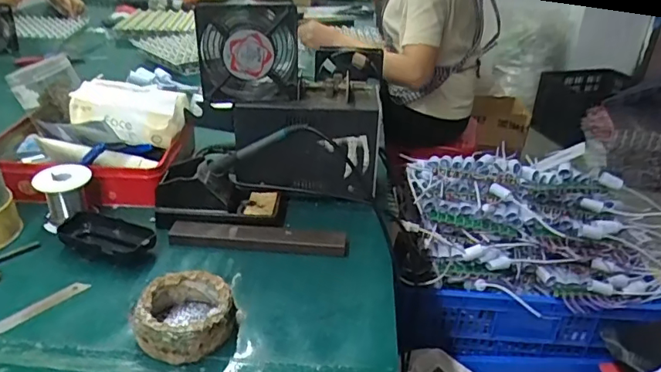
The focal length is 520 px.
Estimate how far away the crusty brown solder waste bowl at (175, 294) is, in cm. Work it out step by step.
Edges: (131, 317), (235, 317)
Actual size ~ 9.8 cm
Apparent size = 235 - 131 = 104 px
Distance from the camera = focal length * actual size / apparent size = 520 * 9.8 / 104 = 49.0 cm
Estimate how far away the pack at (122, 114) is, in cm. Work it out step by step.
Edges: (68, 102), (185, 121)
Actual size ~ 16.1 cm
Apparent size = sqrt((185 - 68)**2 + (121 - 102)**2) = 119 px
Distance from the camera = focal length * actual size / apparent size = 520 * 16.1 / 119 = 70.4 cm
